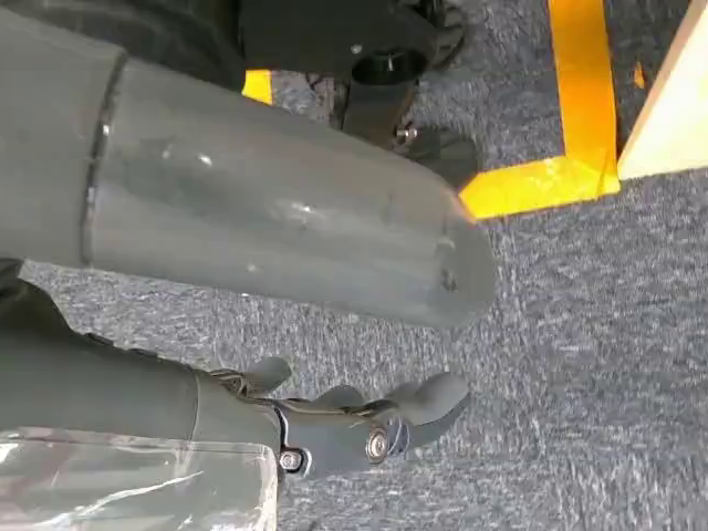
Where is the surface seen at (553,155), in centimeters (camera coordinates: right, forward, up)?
(24.5, 59.2, 13.5)

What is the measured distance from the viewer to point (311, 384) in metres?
0.70

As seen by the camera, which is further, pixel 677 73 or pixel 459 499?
pixel 459 499

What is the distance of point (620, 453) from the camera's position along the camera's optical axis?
1.813 feet

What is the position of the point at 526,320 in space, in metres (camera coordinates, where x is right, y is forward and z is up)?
(0.212, 0.596, -0.068)

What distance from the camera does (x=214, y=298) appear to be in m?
0.77

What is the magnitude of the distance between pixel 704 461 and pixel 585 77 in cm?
45.7

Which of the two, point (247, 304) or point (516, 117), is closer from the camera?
point (516, 117)

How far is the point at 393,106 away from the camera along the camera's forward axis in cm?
35.5

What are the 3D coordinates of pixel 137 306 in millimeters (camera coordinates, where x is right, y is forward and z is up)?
(-379, 826, -73)

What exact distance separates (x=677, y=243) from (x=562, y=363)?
7.29 inches

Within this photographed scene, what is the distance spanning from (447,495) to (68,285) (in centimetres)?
76.2

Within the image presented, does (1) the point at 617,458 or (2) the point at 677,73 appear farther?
(1) the point at 617,458

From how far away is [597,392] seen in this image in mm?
564

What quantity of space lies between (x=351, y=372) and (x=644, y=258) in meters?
0.39

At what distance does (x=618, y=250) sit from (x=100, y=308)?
831mm

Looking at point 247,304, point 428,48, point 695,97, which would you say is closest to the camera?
point 428,48

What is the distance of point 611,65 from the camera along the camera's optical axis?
0.57 metres

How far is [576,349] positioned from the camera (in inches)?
22.59

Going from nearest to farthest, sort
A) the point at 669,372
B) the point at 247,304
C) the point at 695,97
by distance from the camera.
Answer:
the point at 695,97, the point at 669,372, the point at 247,304

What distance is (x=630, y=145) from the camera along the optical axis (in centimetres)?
47.4

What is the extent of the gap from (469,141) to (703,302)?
32.3 centimetres

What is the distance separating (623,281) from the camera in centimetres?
55.9
